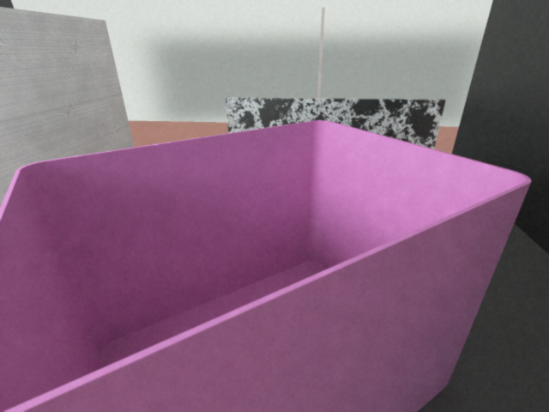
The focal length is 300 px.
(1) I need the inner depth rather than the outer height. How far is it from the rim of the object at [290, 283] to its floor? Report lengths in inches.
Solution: About 9.5 inches.
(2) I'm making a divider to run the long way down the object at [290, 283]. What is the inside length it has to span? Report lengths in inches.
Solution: About 13.5 inches.
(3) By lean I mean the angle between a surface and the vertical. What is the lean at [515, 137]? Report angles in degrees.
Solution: About 0°.
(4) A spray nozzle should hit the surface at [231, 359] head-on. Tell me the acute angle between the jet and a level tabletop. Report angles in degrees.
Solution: About 0°.
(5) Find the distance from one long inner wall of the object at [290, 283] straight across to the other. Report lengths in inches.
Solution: About 10.0 inches.
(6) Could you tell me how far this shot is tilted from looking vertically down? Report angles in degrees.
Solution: About 63°.
